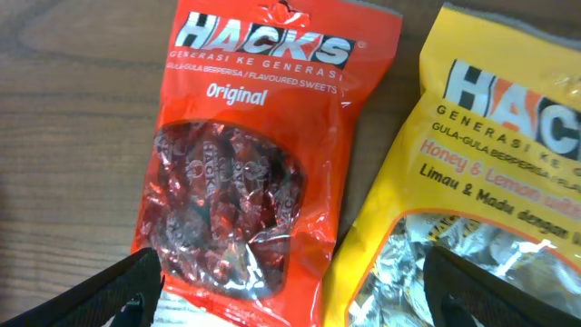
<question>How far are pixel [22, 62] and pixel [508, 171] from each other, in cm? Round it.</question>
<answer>It's about 27 cm.</answer>
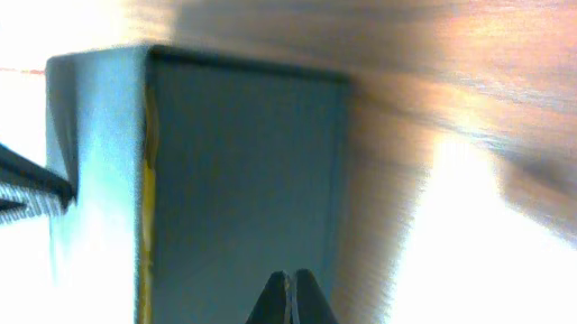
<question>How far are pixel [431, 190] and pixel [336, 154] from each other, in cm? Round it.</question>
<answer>It's about 4 cm.</answer>
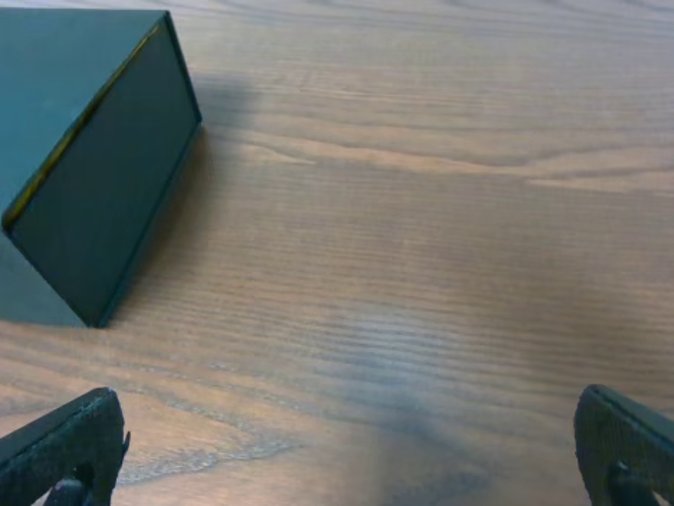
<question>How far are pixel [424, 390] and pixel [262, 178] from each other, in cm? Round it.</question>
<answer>It's about 17 cm.</answer>
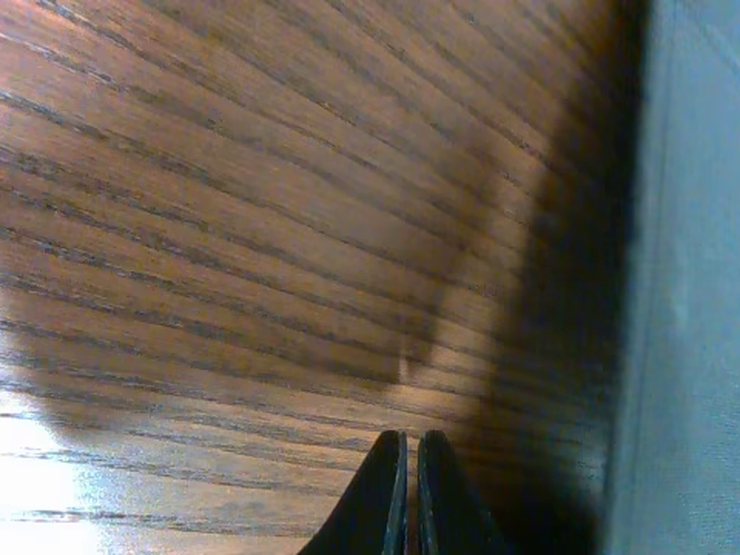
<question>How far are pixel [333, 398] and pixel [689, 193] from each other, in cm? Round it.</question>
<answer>It's about 11 cm.</answer>
